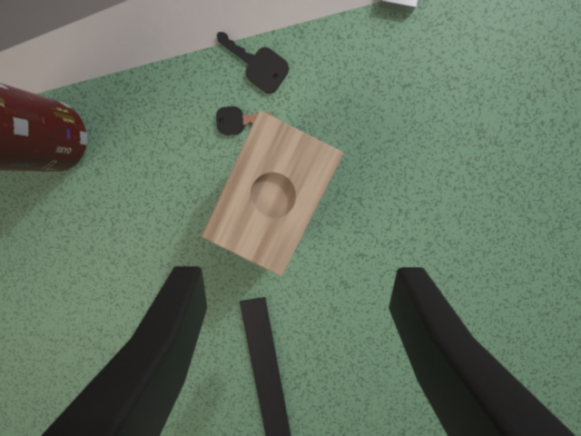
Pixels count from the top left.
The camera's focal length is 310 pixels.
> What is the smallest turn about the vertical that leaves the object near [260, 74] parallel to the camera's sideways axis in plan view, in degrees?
36
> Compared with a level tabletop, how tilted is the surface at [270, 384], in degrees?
0
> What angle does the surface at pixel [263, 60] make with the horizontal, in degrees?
0
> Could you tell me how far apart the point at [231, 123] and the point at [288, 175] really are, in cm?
9.1
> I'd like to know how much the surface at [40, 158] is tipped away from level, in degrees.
90
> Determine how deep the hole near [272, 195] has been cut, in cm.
0.6
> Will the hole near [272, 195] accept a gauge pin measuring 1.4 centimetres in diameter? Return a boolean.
True
